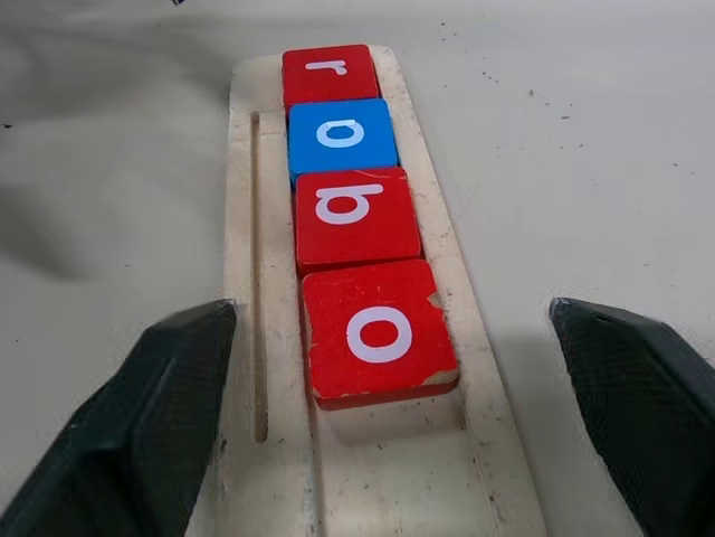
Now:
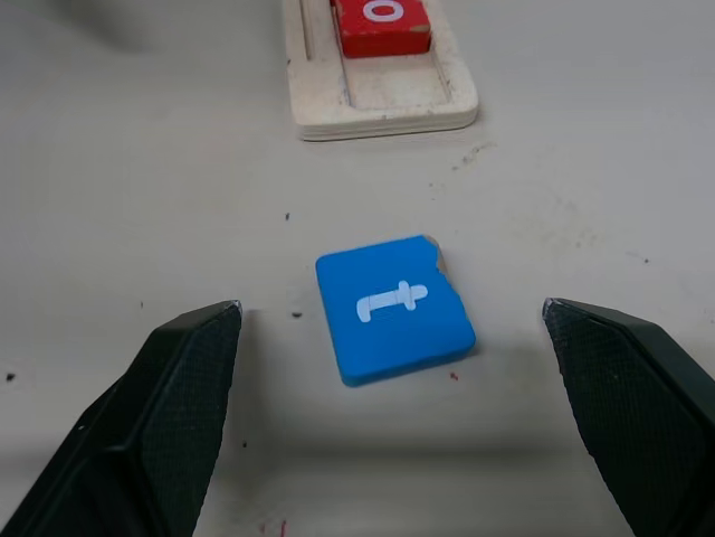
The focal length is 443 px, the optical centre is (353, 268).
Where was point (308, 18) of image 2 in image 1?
[262, 323]
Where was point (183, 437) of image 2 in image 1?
on the gripper
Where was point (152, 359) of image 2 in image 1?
on the gripper
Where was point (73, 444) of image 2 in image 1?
on the gripper
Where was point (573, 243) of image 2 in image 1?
out of view
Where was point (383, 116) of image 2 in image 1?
out of view
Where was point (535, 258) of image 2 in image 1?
out of view
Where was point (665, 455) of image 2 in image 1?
on the gripper
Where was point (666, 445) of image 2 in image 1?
on the gripper
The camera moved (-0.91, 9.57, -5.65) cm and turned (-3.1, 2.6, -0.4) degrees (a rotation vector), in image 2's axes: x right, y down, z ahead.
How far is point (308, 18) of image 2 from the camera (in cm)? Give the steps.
Same point in image 1: (262, 323)
Lens distortion: small
Without the rotation = (262, 323) rotated by (3.1, -2.6, 0.4) degrees = (241, 299)
Parallax in y = 299 - 18 = 281 px
Pixels from centre = 299 - 268 = 31 px
Depth = (focal length * move down - pixels from centre * move ahead) / parallax = (443 * 9.57 - 31 * (-5.65)) / 281 = (4239.51 - (-175.15)) / 281 = 4414.66 / 281 = 15.7 cm
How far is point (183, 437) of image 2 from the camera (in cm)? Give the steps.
Same point in image 1: it moves with the camera, so can't triangulate
Depth ~ 6.8 cm
